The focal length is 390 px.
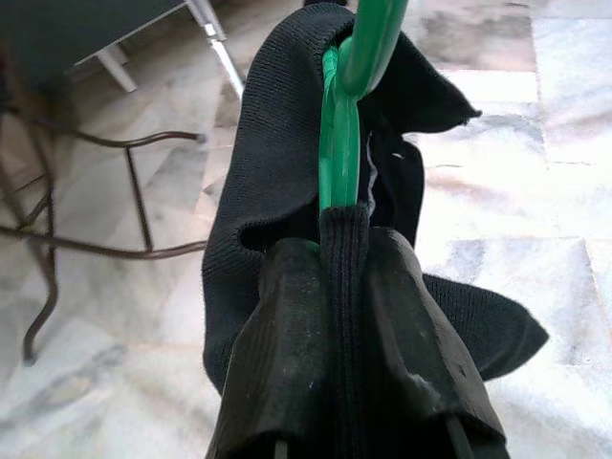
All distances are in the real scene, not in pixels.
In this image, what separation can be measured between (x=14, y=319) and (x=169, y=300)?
0.437m

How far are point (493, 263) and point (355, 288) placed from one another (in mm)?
776

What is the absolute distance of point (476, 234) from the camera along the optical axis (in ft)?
2.604

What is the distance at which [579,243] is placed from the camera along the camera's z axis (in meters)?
0.736

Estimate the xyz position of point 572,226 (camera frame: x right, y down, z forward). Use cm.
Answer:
(52.2, -1.2, 75.4)

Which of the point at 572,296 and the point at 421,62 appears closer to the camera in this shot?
the point at 421,62

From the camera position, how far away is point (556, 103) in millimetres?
892

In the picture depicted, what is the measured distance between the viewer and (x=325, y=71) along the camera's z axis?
9.6 cm

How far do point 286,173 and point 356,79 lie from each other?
0.047m

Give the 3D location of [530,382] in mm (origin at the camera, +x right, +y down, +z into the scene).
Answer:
(376, 255, 648)

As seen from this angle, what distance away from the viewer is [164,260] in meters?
0.951

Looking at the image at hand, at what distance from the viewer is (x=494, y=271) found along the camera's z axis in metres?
0.750

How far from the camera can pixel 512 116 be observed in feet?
2.972

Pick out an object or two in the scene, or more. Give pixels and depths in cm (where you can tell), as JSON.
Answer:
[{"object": "black garment", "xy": [277, 163], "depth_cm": 11.7}, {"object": "green hanger", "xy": [346, 115]}]

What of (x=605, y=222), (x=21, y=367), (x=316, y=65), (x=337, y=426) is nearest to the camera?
(x=337, y=426)

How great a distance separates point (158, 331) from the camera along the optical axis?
0.860 m

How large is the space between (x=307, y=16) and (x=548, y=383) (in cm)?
73.6

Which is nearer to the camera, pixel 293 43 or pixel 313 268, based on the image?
pixel 313 268
